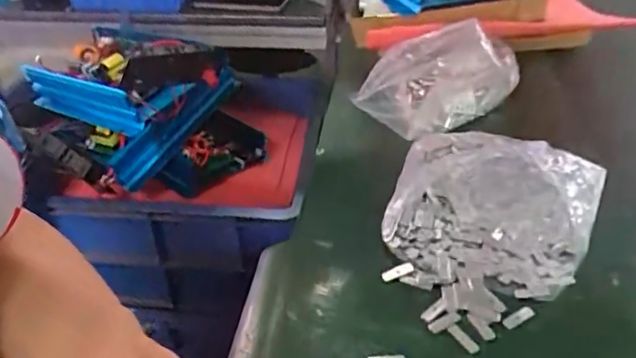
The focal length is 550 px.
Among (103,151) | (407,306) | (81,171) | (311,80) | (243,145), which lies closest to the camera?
(407,306)

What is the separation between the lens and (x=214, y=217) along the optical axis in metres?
0.724

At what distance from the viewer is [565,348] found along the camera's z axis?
0.364 metres

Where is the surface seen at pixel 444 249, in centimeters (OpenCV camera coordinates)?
(10.1, 5.6, 44.0)

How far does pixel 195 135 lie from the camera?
0.796 metres

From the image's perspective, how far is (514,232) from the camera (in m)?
0.459

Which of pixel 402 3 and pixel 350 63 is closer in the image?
pixel 402 3

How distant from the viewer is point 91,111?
726 millimetres

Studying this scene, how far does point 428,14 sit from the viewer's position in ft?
2.056

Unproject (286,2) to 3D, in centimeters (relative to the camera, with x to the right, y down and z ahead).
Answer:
(-5.6, -31.8, 99.4)

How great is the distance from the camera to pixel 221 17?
0.931 meters

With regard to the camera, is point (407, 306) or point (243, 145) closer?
point (407, 306)

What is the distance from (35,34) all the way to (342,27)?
1.680 feet

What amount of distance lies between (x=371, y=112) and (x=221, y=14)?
1.551 ft

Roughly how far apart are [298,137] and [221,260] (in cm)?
23.3

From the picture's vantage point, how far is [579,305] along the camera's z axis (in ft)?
1.293

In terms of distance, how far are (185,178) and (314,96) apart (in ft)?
0.890

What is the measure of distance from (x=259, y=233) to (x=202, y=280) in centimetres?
9.6

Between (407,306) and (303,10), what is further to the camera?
(303,10)

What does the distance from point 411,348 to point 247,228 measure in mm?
377

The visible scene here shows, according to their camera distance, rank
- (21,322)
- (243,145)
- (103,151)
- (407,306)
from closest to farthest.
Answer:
(21,322), (407,306), (103,151), (243,145)

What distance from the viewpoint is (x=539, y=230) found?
1.535ft

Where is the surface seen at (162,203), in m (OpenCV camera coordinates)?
(-0.209, 0.032, 0.741)
